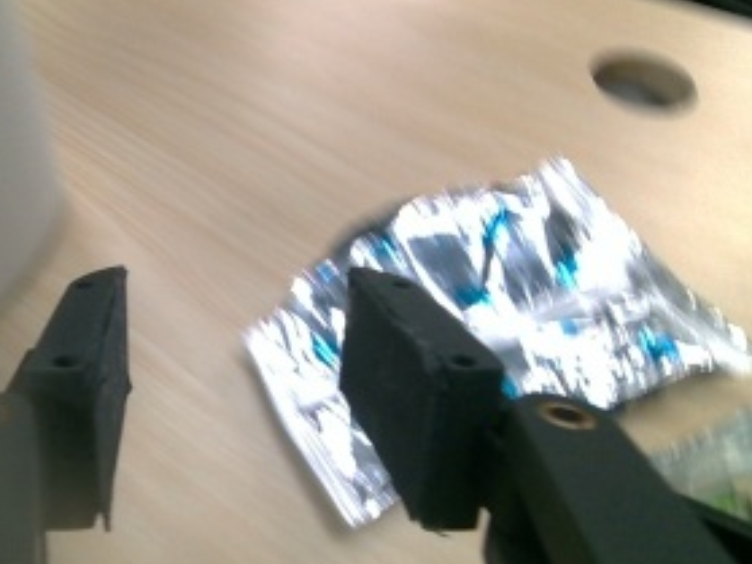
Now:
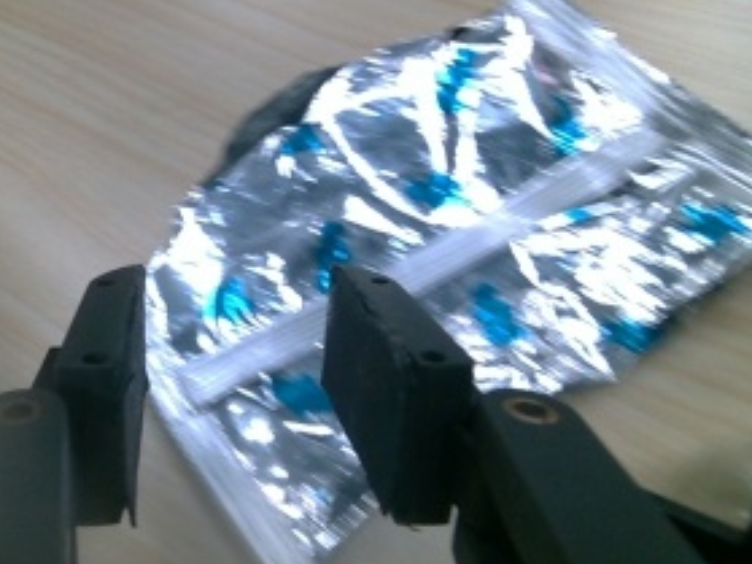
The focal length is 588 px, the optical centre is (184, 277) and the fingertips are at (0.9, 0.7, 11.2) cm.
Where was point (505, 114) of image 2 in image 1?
[525, 248]
